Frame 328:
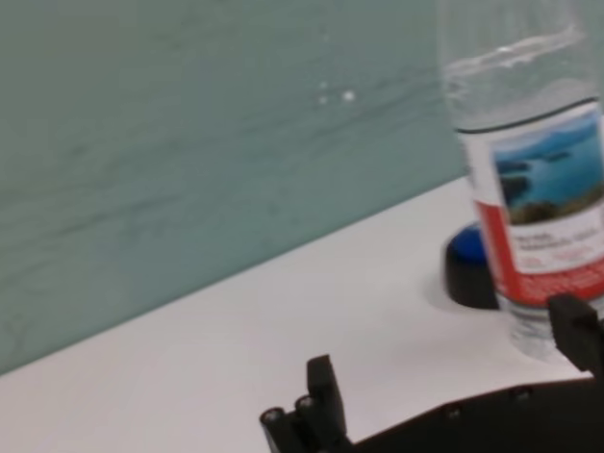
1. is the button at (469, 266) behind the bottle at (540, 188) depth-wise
Yes
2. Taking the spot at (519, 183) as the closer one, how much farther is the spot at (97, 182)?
262 mm
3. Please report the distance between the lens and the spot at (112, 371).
457 mm
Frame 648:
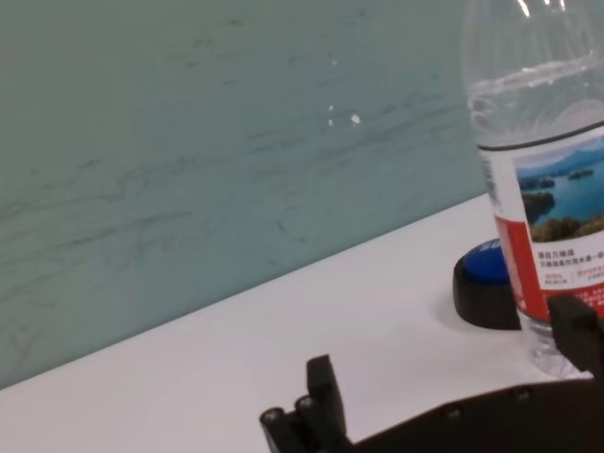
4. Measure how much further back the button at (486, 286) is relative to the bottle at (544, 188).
95 mm
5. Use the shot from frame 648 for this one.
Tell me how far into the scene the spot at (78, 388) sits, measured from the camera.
473 mm
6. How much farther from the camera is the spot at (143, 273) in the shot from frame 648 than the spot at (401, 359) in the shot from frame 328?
203 mm
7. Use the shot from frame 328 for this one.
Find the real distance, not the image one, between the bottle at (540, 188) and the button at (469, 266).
107 mm
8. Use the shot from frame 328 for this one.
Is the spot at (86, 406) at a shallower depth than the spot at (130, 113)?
Yes
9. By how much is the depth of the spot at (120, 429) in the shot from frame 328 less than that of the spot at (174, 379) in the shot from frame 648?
62 mm
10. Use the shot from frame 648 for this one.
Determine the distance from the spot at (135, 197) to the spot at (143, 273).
71 mm
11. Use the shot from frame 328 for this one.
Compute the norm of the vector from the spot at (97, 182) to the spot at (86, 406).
197 mm
